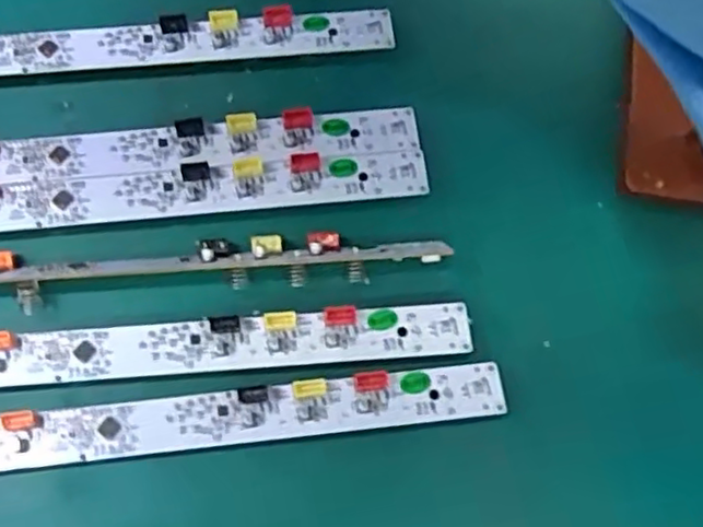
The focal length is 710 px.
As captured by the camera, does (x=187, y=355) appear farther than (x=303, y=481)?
No

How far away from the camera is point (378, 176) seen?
12.55 inches

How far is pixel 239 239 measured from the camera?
0.312m

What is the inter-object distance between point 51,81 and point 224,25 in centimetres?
8.5

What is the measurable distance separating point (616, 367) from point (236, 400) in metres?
0.174

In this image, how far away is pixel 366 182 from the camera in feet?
1.040

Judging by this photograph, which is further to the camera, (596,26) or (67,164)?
(596,26)

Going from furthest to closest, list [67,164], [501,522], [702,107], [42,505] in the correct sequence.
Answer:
[501,522]
[67,164]
[42,505]
[702,107]

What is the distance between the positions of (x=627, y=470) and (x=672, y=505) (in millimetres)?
22

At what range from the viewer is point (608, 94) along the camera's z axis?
13.70 inches

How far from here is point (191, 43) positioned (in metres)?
0.325

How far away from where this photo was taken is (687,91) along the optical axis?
0.814 feet

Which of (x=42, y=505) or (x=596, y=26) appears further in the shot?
(x=596, y=26)

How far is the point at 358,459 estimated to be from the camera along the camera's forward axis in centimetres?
34.3

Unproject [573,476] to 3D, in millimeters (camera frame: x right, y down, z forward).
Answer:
(100, 97, 337)

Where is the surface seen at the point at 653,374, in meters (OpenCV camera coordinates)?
(0.133, 0.050, 0.335)

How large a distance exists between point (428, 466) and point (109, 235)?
0.185 metres

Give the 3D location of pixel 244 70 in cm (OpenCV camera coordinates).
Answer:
(-5.2, -9.2, 33.8)

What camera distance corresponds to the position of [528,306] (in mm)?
349

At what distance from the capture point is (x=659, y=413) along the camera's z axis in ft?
1.089

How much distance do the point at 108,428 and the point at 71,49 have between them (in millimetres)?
173

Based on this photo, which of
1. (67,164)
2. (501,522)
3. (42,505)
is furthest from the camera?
(501,522)

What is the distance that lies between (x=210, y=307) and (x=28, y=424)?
88 mm
